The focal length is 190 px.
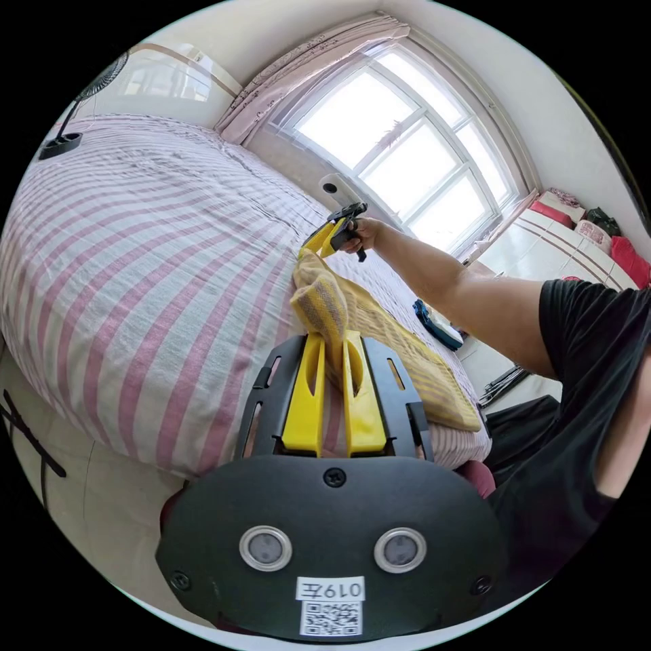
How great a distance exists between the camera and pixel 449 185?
209.0 centimetres

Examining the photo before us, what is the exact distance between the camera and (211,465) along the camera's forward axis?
0.439ft

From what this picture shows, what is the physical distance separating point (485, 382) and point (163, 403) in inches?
94.37

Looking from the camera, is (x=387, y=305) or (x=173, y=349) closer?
(x=173, y=349)

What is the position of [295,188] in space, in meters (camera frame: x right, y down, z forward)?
(-0.298, -1.273, 1.442)

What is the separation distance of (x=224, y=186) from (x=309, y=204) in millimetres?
945

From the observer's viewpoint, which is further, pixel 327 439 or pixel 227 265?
pixel 227 265

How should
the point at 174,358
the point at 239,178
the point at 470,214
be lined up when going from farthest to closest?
the point at 470,214
the point at 239,178
the point at 174,358

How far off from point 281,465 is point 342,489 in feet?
0.065

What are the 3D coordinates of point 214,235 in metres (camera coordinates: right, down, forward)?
(-0.206, -0.171, 0.287)

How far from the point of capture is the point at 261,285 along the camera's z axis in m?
0.292

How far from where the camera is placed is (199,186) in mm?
346

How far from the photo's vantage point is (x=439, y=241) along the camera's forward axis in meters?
2.764

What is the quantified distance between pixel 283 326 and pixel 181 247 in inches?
7.47

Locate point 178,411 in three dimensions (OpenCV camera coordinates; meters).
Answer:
(-0.126, 0.068, 0.122)

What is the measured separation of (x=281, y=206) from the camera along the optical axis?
731mm

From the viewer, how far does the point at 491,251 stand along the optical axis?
2.114 m

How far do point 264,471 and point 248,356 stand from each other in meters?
0.162

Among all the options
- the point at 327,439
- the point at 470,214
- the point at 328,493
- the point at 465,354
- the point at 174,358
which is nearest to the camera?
the point at 328,493

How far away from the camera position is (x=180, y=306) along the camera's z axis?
0.517 ft

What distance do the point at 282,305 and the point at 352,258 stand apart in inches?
29.42

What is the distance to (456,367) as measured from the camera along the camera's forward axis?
1.019m
